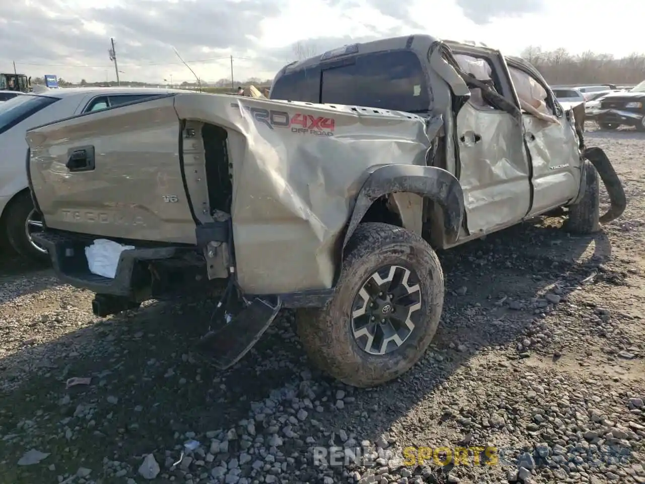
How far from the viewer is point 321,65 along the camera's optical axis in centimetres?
450

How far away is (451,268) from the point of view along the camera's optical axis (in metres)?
4.81

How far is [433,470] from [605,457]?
0.82 metres

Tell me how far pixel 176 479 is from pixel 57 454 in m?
0.67

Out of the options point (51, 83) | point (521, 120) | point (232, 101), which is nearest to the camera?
point (232, 101)

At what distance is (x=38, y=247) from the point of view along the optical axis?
5.09m

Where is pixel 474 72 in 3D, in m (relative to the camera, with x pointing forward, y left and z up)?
(4.01, -1.22, 1.35)

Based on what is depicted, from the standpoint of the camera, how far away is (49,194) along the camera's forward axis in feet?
10.5

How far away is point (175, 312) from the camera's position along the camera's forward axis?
13.3 ft

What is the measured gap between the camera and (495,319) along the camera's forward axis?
3.81 m

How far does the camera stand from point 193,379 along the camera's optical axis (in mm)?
3109

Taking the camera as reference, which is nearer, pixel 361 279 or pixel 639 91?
pixel 361 279

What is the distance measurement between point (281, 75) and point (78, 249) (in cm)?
271

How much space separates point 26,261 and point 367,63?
13.6ft

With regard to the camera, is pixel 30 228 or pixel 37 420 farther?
pixel 30 228

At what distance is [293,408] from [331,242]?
3.20 ft

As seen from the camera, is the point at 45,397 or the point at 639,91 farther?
the point at 639,91

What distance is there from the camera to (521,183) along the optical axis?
4.30 meters

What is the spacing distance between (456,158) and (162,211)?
2079 mm

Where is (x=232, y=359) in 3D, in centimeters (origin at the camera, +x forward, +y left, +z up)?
(244, 44, -57)

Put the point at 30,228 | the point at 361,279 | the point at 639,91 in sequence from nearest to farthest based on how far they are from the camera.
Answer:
the point at 361,279, the point at 30,228, the point at 639,91

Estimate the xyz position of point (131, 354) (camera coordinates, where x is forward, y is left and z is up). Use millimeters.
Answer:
(3453, 1312, -771)

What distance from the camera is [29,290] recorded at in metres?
4.66
